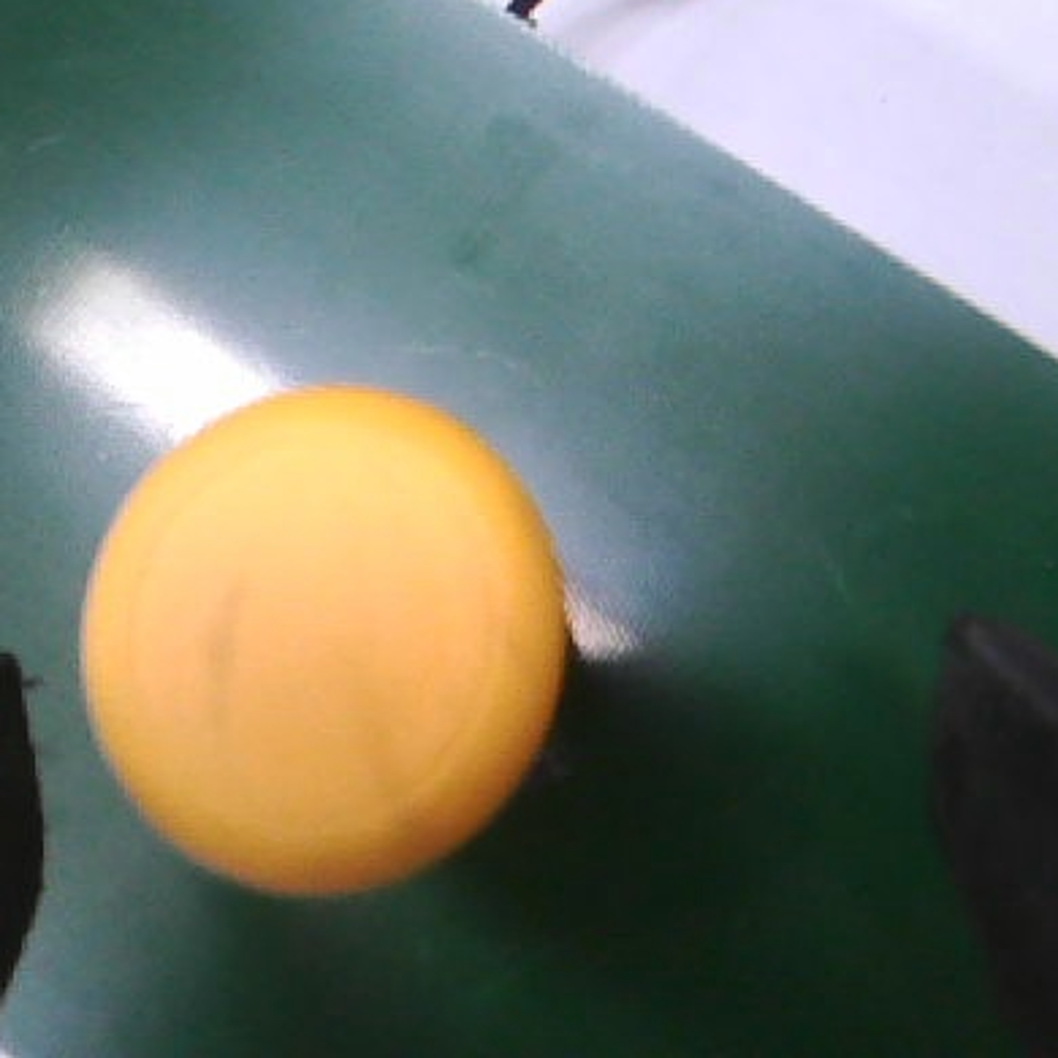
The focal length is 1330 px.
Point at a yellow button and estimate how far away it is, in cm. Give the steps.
Position in the image: (324, 644)
Edges: (120, 778), (533, 503)
Span in pixels = sqrt((533 - 120)**2 + (778 - 503)**2) = 496 px
Actual span ~ 3.8 cm
Depth = focal length * actual span / span in pixels = 1330 * 3.8 / 496 = 10.2 cm
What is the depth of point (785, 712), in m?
0.169
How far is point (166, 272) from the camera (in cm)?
18.8
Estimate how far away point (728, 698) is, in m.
0.170
